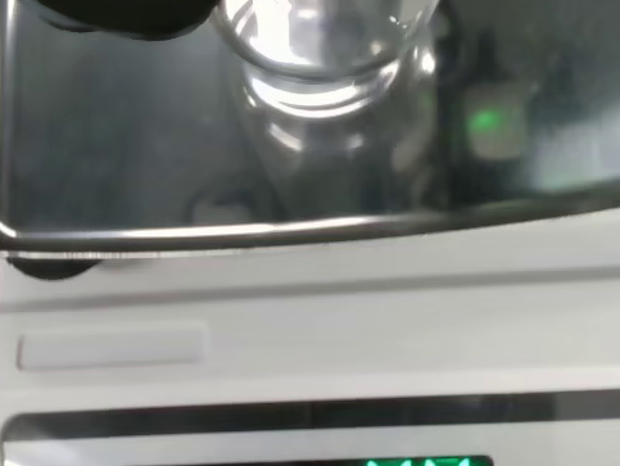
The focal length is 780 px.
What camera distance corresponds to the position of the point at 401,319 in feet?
0.53

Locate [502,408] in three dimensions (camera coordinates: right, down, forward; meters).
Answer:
(0.038, 0.034, 0.158)

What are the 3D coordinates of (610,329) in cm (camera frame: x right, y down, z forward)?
(5.9, 1.9, 15.9)

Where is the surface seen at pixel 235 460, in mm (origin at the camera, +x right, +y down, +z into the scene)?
(-15, 46, 162)

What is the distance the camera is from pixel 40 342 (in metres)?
0.17

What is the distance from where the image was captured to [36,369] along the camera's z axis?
164mm

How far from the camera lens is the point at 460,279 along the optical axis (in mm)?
164

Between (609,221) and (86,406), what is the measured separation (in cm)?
11.3

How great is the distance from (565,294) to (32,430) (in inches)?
4.43

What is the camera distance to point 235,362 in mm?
162

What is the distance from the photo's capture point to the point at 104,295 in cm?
16.8

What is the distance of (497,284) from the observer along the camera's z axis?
6.42 inches

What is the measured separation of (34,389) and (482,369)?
3.61 inches

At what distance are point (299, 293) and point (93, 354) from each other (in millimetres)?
45

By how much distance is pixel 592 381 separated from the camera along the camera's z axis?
157 millimetres

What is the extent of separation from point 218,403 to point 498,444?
5.6 cm

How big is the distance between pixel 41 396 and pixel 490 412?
91 millimetres

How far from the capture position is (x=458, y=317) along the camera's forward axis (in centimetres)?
16.2
